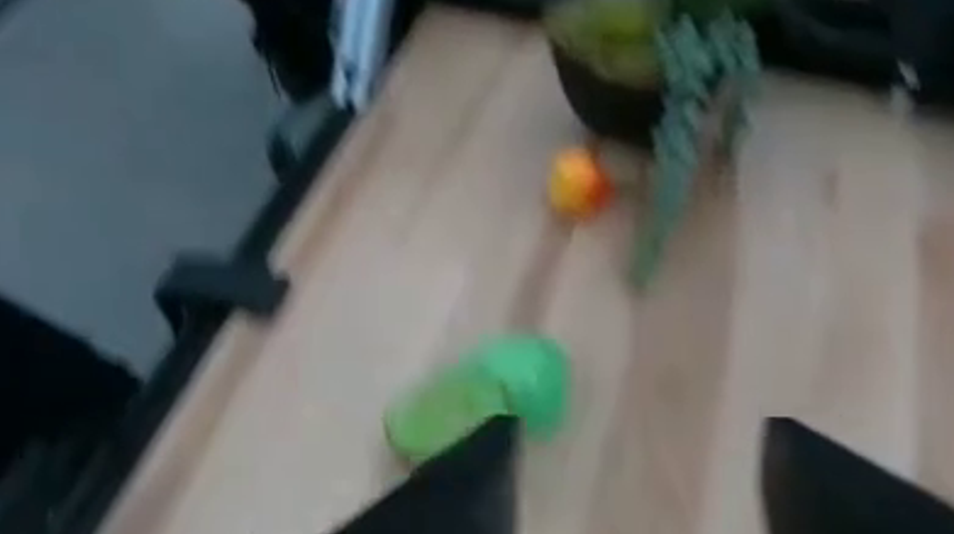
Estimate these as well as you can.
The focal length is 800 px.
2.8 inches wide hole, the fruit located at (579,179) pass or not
yes

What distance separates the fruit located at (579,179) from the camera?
~16.0 inches

